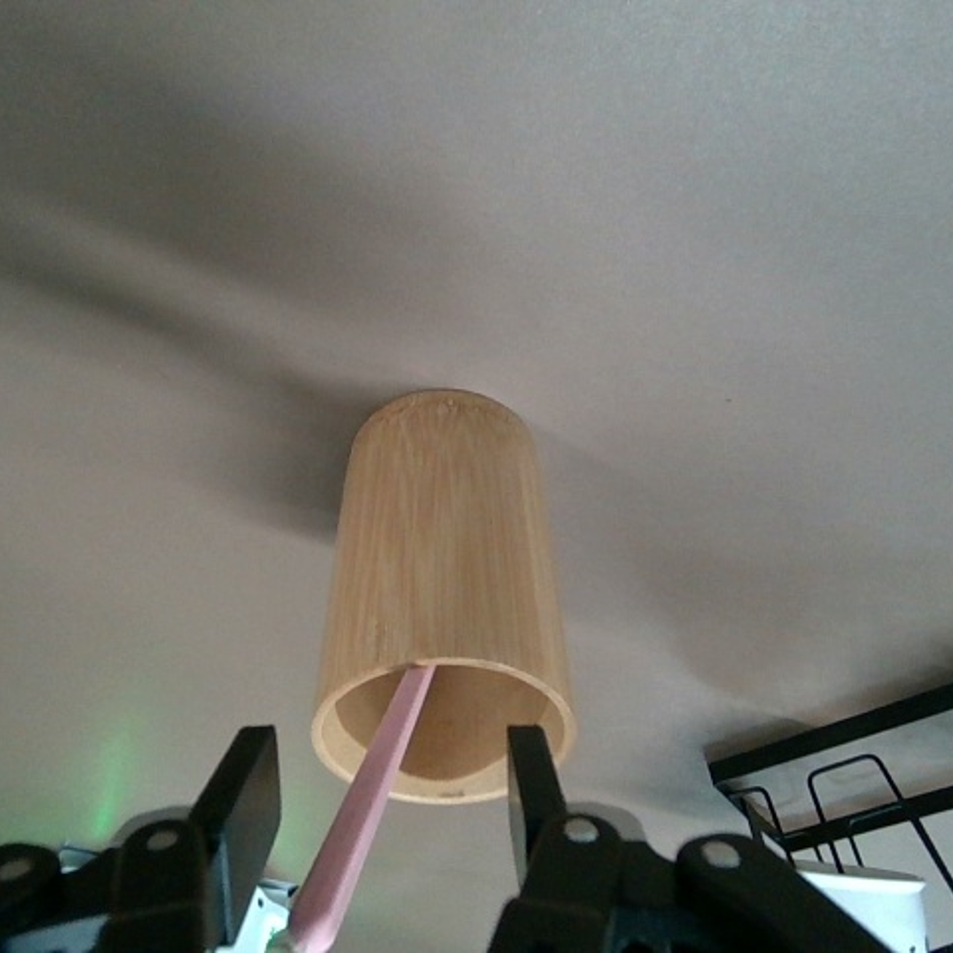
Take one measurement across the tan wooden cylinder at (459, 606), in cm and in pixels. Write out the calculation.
Actual span ≈ 14.5 cm
Opposite edges: (434, 803), (486, 400)
Span in pixels = √((486 − 434)² + (803 − 400)²) = 406 px
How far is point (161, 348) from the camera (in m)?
0.28
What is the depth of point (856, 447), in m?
0.31
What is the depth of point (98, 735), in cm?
46.8
